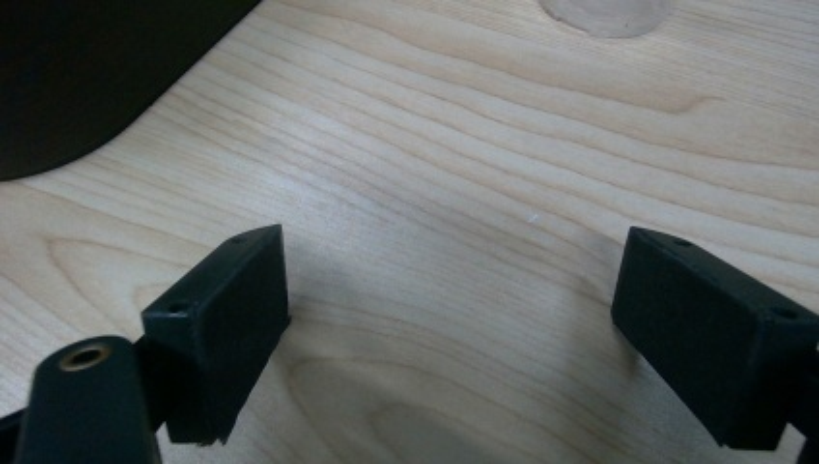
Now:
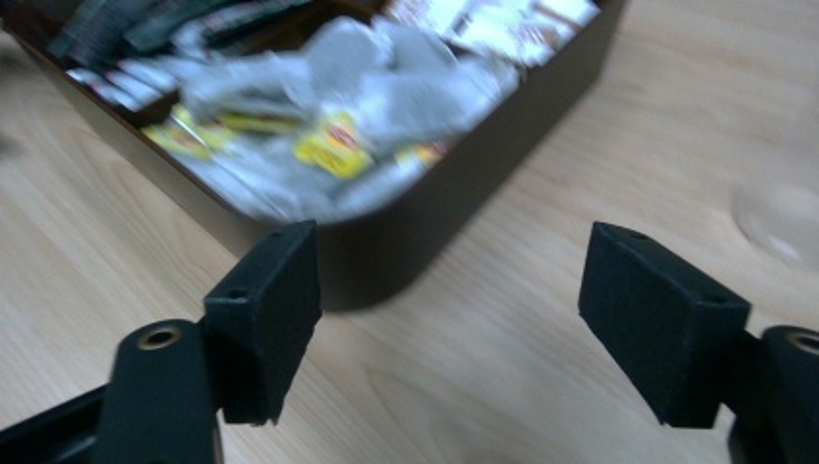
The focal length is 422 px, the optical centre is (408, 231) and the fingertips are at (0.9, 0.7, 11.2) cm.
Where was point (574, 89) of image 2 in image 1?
out of view
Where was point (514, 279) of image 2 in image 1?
[266, 100]
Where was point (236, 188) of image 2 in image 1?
out of view
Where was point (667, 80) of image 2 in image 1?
out of view
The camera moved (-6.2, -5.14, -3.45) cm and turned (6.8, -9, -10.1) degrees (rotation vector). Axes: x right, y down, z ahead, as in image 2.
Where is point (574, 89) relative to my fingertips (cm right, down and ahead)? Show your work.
In image 1: out of view, so can't triangulate
Depth: about 21.9 cm
Right of the camera = (x - centre x) * depth / focal length = (574 - 408) * 21.9 / 422 = 8.6 cm
Down from the camera = (y - centre y) * depth / focal length = (89 - 231) * 21.9 / 422 = -7.4 cm
From the fingertips = (right, down, depth) - fingertips = (8.6, -7.4, 21.9) - (0.9, 0.7, 11.2) = (7.7, -8.1, 10.7) cm
Between the fingers? no
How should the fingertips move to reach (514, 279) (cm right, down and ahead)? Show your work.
In image 1: (266, 100)
Lens distortion: small
With the camera's turn undone = (266, 100) rotated by (-6.8, 9, 10.1) degrees = (359, 141)
Disparity in x = 359 - 514 = -155 px
Pixels from centre = 359 - 408 = -49 px
Depth = (focal length * move right - pixels from centre * move ahead) / disparity = (422 * (-6.2) - (-49) * (-3.45)) / (-155) = (-2616.4 - 169.05) / (-155) = -2785.45 / (-155) = 18.0 cm
Right of the camera = (x - centre x) * depth / focal length = (514 - 408) * 18.0 / 422 = 4.5 cm
Down from the camera = (y - centre y) * depth / focal length = (279 - 231) * 18.0 / 422 = 2.0 cm
From the fingertips = (right, down, depth) - fingertips = (4.5, 2.0, 18.0) - (0.9, 0.7, 11.2) = (3.6, 1.3, 6.8) cm
Between the fingers? no
